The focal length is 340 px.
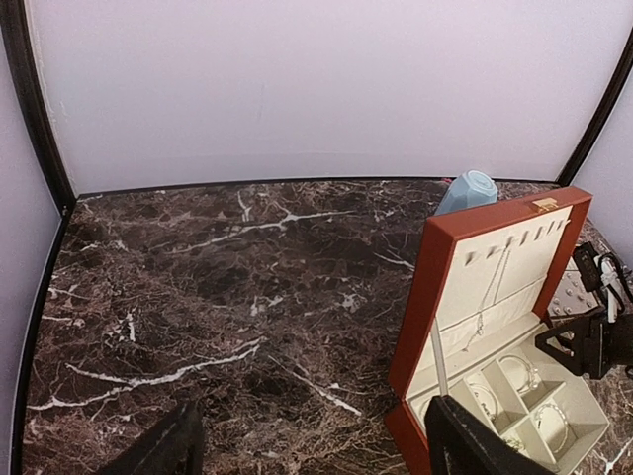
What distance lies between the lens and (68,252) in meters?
0.404

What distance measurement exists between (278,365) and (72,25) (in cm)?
51.4

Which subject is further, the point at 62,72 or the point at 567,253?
the point at 62,72

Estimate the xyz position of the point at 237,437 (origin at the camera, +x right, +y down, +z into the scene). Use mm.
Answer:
(-67, 191, 284)

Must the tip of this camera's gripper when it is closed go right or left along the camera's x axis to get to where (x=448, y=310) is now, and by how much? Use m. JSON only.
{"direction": "right", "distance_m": 0.114}

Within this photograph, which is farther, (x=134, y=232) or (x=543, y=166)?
(x=543, y=166)

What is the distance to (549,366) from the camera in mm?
331

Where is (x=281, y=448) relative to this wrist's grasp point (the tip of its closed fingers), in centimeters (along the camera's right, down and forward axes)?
(-2.8, 14.7, 19.0)

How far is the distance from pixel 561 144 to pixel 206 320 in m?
0.901

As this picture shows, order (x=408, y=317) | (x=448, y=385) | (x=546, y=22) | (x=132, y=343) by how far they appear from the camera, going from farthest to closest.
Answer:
(x=546, y=22)
(x=132, y=343)
(x=448, y=385)
(x=408, y=317)

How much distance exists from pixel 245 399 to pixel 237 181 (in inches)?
14.65

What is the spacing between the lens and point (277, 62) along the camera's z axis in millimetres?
442

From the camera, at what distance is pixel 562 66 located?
1.694 feet

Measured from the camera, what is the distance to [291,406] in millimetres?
315

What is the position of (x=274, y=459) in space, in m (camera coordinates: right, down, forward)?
(-0.032, 0.209, 0.274)

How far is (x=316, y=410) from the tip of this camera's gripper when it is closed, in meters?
0.252

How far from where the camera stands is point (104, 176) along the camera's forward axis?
0.503 m

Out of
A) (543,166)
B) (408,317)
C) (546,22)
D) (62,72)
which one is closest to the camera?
(408,317)

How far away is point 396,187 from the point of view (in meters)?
0.598

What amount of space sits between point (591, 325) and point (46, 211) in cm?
76.6

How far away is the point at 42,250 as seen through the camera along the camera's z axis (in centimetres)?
42.6

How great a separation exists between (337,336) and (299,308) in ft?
0.189

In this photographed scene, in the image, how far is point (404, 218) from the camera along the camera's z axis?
54.0 centimetres

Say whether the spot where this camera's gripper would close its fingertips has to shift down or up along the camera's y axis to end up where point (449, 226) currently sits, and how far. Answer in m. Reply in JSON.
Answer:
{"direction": "up", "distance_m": 0.062}

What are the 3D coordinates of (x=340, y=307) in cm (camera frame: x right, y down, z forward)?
(4.0, 8.3, 40.8)

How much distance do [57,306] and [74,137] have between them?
0.887 feet

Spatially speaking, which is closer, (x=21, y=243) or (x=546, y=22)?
(x=21, y=243)
